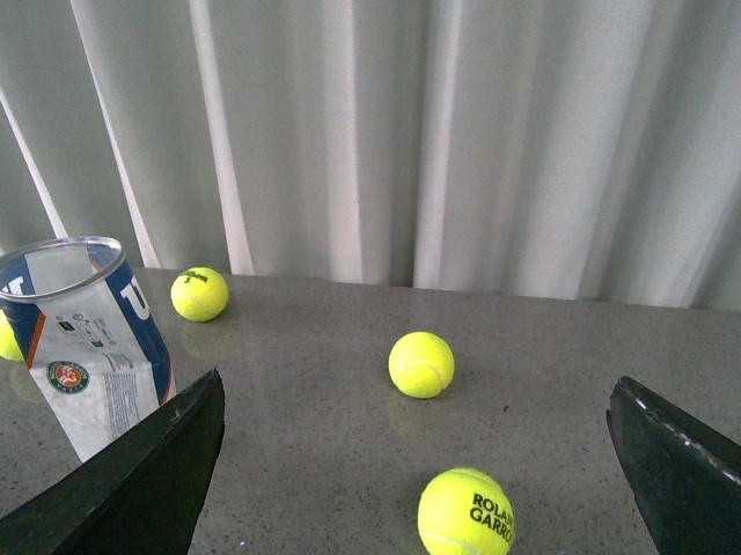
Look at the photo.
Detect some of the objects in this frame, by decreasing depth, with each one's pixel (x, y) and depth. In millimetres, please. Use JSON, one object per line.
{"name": "yellow tennis ball", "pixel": [199, 294], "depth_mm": 564}
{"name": "yellow tennis ball", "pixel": [422, 364], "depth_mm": 446}
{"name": "yellow tennis ball", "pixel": [462, 511], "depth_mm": 303}

